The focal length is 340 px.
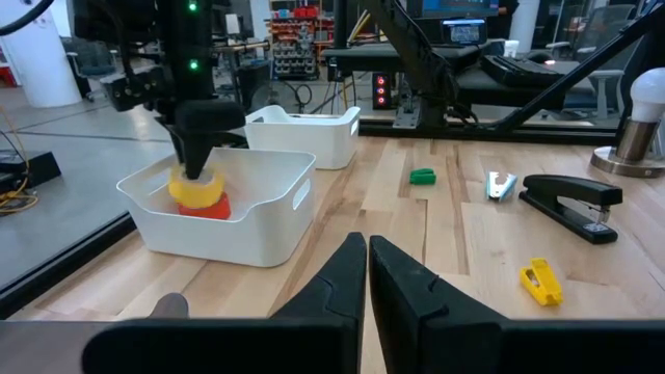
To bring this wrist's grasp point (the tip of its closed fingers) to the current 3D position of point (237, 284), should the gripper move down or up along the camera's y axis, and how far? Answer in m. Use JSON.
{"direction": "down", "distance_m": 0.073}

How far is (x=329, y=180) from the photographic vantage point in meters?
0.495

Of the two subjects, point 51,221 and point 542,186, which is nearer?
point 542,186

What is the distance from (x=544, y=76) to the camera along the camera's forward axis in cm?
65.0

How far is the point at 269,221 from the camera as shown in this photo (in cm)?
32.6

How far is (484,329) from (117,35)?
392 mm

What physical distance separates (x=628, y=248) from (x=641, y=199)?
11.2 centimetres

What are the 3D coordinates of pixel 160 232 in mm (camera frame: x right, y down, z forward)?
(-191, 46, 365)

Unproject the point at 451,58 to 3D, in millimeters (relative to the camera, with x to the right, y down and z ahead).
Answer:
(253, -287, 730)

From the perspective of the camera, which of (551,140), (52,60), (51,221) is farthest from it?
(52,60)

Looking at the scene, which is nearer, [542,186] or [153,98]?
[153,98]

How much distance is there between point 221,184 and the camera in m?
0.422

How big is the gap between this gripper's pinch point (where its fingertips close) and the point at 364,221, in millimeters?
290

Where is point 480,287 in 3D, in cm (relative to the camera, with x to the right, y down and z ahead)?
(13.1, 8.8, 30.3)

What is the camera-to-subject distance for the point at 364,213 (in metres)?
0.413

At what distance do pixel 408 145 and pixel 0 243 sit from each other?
86.22 inches

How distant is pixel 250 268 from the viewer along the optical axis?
0.348 meters

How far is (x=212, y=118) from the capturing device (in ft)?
1.097

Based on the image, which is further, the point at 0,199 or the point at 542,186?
the point at 0,199

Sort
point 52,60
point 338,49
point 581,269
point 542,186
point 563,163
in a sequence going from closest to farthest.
1. point 581,269
2. point 542,186
3. point 563,163
4. point 338,49
5. point 52,60

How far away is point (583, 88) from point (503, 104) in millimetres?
142

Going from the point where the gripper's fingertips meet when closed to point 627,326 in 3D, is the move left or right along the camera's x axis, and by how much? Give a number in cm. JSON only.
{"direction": "right", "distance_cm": 2.0}

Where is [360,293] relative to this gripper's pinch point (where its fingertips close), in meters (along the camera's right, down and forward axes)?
(-0.005, 0.002, -0.041)

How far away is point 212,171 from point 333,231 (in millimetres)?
171

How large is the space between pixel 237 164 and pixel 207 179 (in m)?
0.065

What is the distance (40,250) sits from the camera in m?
1.647

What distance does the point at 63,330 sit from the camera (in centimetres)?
29.5
